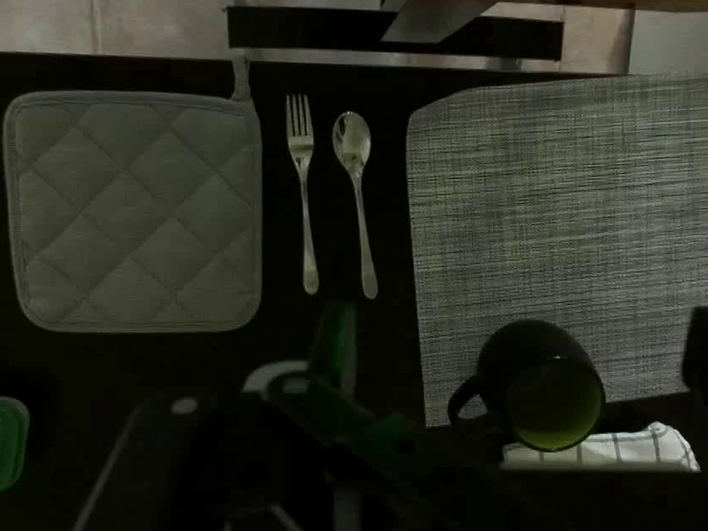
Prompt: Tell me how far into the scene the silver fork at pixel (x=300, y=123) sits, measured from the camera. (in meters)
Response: 0.54 meters

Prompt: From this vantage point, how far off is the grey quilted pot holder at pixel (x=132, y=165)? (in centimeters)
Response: 53 centimeters

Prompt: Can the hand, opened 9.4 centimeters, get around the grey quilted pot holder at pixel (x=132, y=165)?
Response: no

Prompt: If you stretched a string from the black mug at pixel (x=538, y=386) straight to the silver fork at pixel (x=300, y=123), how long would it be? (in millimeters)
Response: 304 millimeters

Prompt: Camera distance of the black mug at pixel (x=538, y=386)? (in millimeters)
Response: 512 millimeters

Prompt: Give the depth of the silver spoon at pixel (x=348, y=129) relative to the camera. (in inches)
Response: 21 inches

